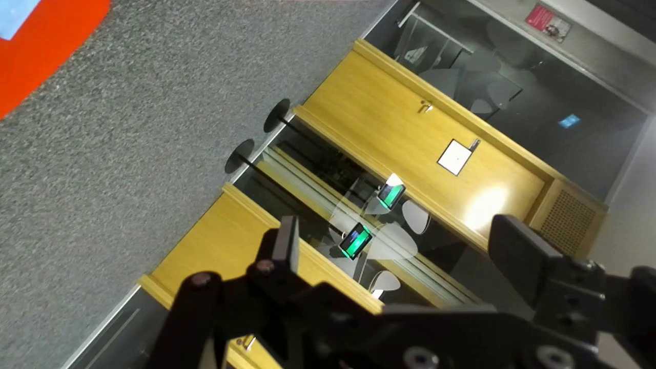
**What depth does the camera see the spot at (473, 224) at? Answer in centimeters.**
319 cm

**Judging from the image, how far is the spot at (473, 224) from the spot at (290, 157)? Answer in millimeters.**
1778 mm

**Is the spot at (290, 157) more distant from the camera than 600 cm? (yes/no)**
no

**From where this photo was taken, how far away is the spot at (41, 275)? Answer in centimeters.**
167 cm

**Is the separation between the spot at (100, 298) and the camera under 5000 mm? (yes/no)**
yes

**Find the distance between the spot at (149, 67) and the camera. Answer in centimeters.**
142 cm

